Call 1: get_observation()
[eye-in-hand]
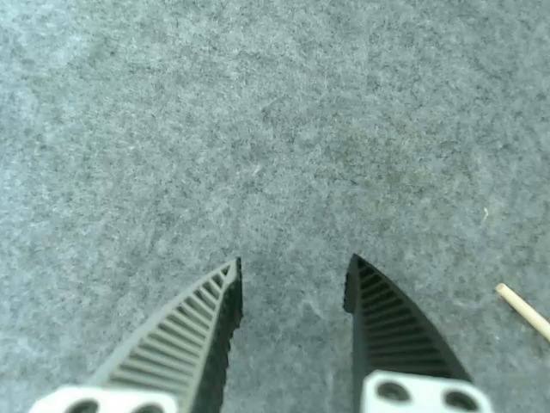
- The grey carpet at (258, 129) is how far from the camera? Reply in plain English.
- Estimated at 6.2in.
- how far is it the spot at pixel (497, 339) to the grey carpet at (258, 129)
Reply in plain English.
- 5.3in
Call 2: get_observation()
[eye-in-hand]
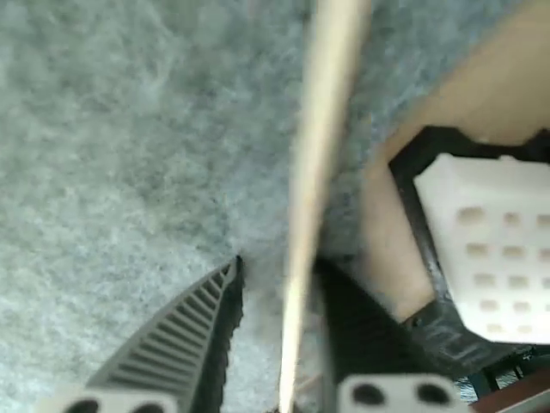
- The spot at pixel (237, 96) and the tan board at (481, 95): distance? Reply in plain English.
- Roughly 2.3in in a straight line.
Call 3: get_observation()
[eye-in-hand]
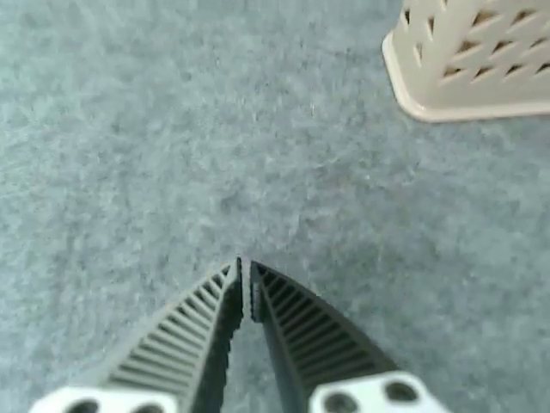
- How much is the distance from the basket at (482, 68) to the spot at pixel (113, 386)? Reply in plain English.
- My estimate is 7.9in.
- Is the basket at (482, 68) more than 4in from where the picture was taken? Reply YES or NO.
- YES
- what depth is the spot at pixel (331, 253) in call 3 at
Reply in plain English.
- 7.0in.
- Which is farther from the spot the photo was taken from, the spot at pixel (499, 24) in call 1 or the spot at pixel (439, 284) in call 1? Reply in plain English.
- The spot at pixel (499, 24) in call 1 is deeper.
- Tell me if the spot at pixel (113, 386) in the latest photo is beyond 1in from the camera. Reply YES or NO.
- YES
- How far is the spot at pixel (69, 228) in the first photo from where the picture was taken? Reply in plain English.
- 5.4in from the camera.
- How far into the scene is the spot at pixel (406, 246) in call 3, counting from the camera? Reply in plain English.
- The depth is 7.0in.
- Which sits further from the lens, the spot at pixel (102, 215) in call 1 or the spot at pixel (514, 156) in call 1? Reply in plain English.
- My answer is the spot at pixel (514, 156) in call 1.
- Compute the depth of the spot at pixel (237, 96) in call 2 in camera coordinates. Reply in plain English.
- I'd say 3.8in.
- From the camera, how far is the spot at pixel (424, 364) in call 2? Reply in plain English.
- Depth: 3.3in.
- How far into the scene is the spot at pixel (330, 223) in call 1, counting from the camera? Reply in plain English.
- Approximately 6.2in.
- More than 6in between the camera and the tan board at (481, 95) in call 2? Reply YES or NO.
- NO
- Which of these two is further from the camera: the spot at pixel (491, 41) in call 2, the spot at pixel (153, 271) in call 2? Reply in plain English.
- The spot at pixel (153, 271) in call 2.
